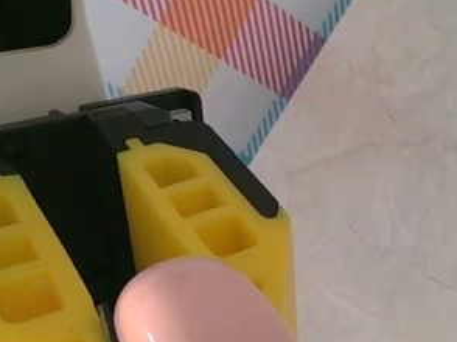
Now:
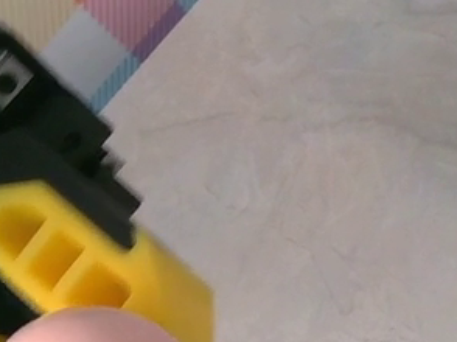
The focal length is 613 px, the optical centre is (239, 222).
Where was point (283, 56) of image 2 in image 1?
[419, 73]
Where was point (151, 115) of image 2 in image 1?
[296, 157]
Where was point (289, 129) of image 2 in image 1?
[429, 153]
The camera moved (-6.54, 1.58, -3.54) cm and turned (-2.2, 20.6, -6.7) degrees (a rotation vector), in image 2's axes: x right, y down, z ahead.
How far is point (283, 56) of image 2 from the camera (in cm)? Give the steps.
Match in image 1: (419, 73)
Lens distortion: small
Corrected for the turn = (419, 73) rotated by (2.2, -20.6, 6.7) degrees = (212, 63)
Shift in x = 212 - 283 = -71 px
Pixels from centre = 212 - 239 = -27 px
Depth = (focal length × move right - pixels from centre × move ahead) / shift = (613 × (-6.54) - (-27) × (-3.54)) / (-71) = (-4009.02 - 95.58) / (-71) = -4104.6 / (-71) = 57.8 cm
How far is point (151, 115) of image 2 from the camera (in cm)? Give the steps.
Match in image 1: (296, 157)
Lens distortion: small
Corrected for the turn = (296, 157) rotated by (2.2, -20.6, 6.7) degrees = (81, 125)
Shift in x = 81 - 151 = -70 px
Pixels from centre = 81 - 239 = -158 px
Depth = (focal length × move right - pixels from centre × move ahead) / shift = (613 × (-6.54) - (-158) × (-3.54)) / (-70) = (-4009.02 - 559.32) / (-70) = -4568.34 / (-70) = 65.3 cm
